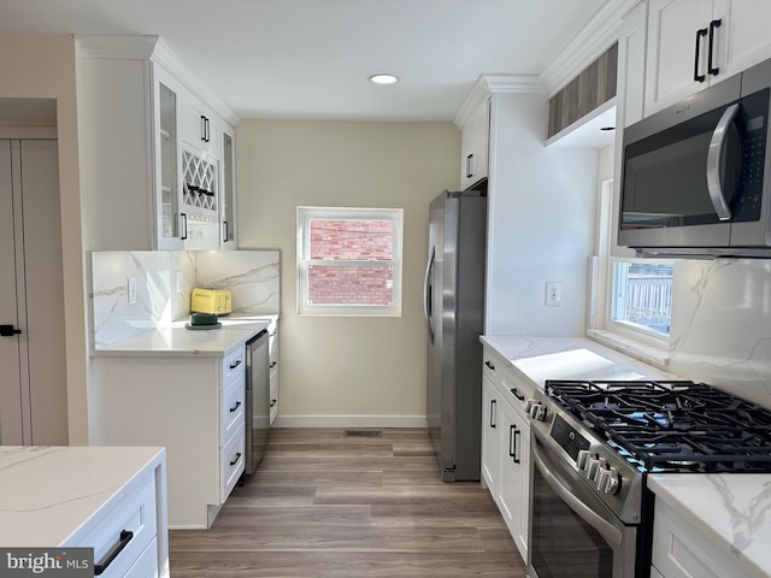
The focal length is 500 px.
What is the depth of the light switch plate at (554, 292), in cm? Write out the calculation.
Opposite edges: (553, 281), (553, 306)
Actual span ≈ 15.1 cm
Span in the image = 306 - 281 = 25 px
Depth = focal length × actual span / span in the image = 500 × 15.1 / 25 = 302.0 cm
